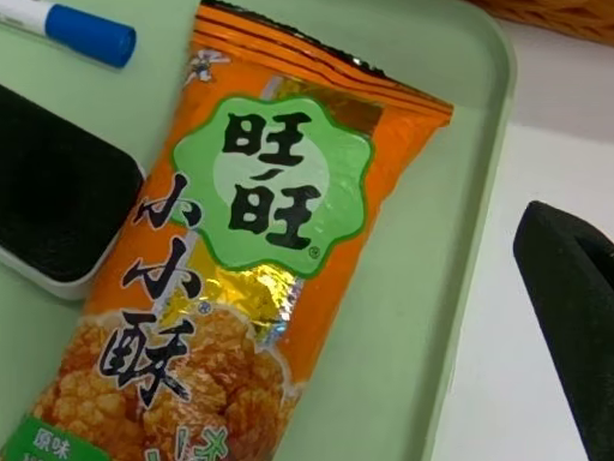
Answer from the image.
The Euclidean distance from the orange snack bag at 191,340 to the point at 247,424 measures 3.2 centimeters.
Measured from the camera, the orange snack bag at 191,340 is 24.3 centimeters away.
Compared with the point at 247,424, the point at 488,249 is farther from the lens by 7.2 centimeters.
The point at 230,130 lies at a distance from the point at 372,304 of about 8.5 centimeters.
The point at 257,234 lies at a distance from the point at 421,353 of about 8.2 centimeters.
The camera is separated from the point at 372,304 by 30.4 centimeters.
